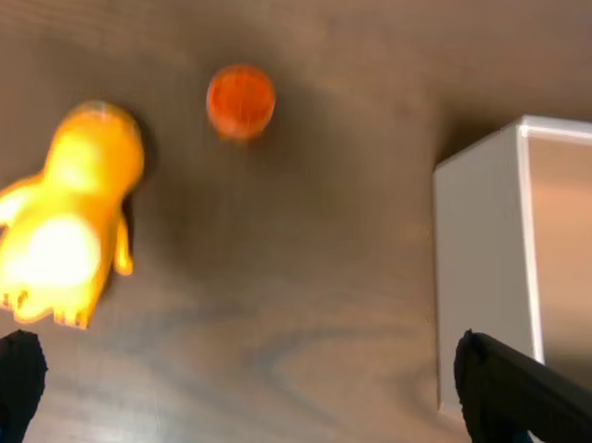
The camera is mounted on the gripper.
Assuming x increases rightward, does the yellow duck-like toy have a smaller x-coordinate than the image's centre pixel?
A) no B) yes
B
Would packing the yellow duck-like toy away shrink the tally of items right of the gripper in the camera's view?
A) no B) yes
A
